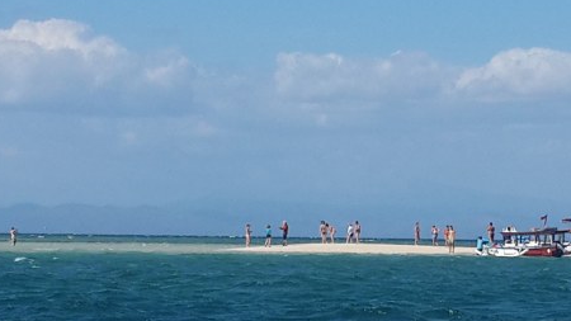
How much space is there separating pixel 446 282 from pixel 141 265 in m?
23.9

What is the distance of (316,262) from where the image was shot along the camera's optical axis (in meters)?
79.0

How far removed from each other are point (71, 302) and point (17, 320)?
5.85 meters

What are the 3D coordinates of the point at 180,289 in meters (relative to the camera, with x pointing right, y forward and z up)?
(-4.53, 49.18, -5.63)

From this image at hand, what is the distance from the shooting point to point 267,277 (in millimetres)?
58789

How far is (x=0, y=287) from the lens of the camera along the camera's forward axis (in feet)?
163

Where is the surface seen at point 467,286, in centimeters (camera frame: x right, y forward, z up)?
(883, 5416, -610)

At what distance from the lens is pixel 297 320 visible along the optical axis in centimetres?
3481

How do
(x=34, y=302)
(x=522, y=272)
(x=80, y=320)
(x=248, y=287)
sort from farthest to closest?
(x=522, y=272)
(x=248, y=287)
(x=34, y=302)
(x=80, y=320)

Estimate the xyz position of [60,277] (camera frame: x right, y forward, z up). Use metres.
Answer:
(-11.51, 58.42, -5.99)

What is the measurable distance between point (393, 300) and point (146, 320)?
11.8 metres

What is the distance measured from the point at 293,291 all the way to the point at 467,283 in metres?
12.8

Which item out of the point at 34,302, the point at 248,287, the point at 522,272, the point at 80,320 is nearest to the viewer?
the point at 80,320

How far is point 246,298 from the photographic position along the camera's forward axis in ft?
143

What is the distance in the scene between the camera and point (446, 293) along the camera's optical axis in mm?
48088

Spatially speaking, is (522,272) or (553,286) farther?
(522,272)

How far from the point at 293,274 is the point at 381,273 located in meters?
6.56

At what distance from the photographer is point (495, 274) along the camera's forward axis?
6679 cm

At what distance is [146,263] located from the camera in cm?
7775

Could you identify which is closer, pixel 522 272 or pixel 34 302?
pixel 34 302

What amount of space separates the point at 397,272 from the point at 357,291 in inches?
763

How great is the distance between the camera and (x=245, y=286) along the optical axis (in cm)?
5133

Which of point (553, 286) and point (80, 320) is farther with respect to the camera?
point (553, 286)
